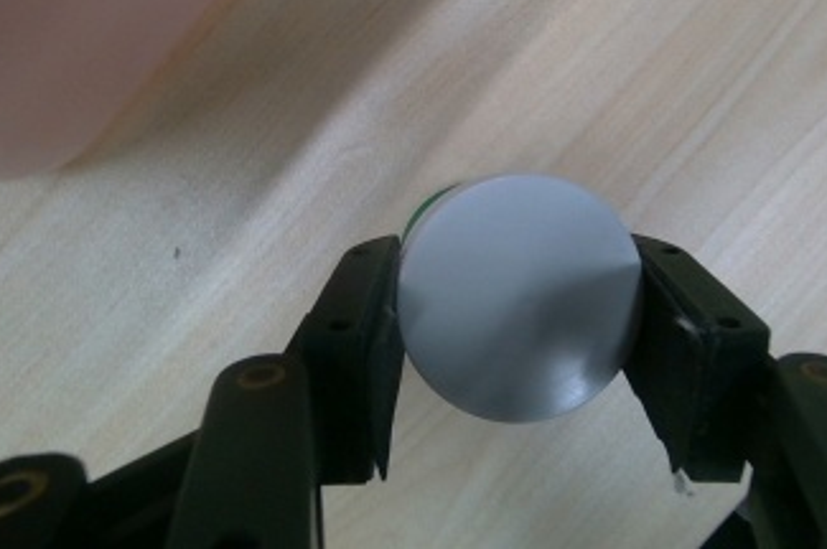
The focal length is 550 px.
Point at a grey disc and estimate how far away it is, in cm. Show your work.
Pixel: (520, 273)
Edges: (519, 176), (519, 420)
Size in the image = 420 - 176 = 244 px
Actual size ≈ 3.7 cm
Depth = focal length · actual size / size in the image = 550 · 3.7 / 244 = 8.3 cm
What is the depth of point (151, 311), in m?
0.133
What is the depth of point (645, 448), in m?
0.154
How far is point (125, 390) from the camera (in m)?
0.134
